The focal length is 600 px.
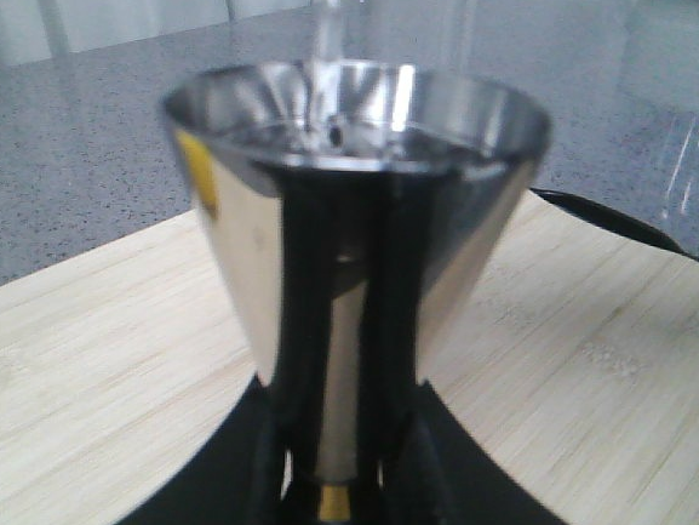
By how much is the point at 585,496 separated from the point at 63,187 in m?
0.310

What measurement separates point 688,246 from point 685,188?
2.56 inches

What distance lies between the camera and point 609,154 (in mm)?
403

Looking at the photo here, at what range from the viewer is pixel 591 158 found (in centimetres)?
39.7

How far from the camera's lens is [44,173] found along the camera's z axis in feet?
1.184

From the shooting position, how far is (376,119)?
0.175 metres

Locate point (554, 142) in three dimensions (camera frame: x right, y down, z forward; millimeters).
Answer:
(142, -83, 415)

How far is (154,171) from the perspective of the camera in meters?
0.367

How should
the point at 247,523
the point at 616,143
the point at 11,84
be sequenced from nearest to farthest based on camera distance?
the point at 247,523
the point at 616,143
the point at 11,84

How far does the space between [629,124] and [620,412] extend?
30.3 cm

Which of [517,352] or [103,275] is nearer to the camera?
[517,352]

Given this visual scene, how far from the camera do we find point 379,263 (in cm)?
7.1

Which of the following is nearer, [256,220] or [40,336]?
[256,220]

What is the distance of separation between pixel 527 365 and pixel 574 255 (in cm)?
8.0

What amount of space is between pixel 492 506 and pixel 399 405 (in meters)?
0.023

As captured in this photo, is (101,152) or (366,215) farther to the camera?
(101,152)

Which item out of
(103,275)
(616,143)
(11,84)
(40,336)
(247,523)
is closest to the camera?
(247,523)

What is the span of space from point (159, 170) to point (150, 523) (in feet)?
1.091

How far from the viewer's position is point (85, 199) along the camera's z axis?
0.338 m

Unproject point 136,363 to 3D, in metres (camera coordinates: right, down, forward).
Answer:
(-0.077, 0.036, 0.218)

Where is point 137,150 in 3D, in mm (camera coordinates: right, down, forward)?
(-139, -73, 389)

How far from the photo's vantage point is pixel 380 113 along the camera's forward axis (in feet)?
0.580

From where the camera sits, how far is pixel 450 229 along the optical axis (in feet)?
0.429
